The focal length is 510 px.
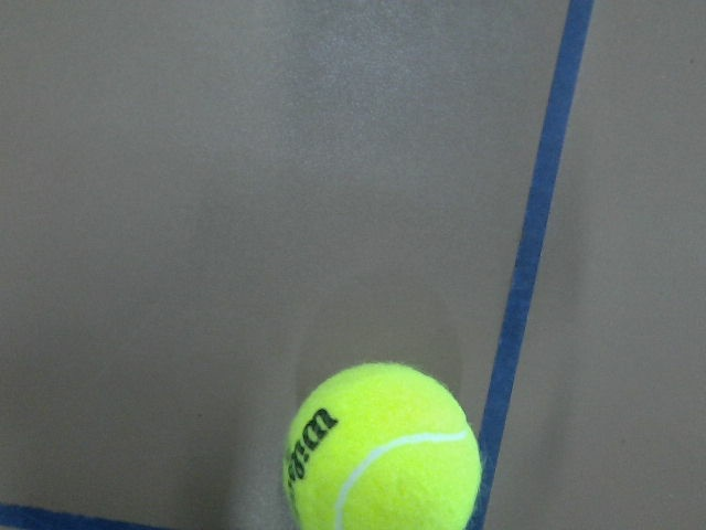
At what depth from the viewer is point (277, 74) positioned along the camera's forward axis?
207 mm

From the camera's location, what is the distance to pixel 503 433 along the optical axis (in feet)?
0.722

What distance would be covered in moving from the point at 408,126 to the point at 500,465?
0.494 ft

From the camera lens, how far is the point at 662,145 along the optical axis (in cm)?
21.9

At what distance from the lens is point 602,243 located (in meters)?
0.220

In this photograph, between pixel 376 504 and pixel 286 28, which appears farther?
pixel 286 28

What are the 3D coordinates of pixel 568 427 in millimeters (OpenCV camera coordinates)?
(94, 72, 222)

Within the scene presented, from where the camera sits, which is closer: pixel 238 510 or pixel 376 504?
pixel 376 504

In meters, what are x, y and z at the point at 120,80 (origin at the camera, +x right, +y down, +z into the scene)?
(-0.093, -0.073, 0.204)

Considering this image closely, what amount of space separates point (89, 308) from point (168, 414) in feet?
0.177

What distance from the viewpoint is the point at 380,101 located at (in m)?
0.211

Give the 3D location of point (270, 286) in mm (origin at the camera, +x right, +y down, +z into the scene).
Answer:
(-34, 10, 212)

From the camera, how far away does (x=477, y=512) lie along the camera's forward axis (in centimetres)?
22.1

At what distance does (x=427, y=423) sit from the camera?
15.8 centimetres

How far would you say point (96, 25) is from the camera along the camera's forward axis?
0.663 feet

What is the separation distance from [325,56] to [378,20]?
27mm

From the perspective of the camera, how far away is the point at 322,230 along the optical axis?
0.212 metres

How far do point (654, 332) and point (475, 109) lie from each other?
12.5 cm

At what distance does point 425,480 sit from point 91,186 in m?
0.168

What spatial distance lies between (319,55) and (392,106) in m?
0.036
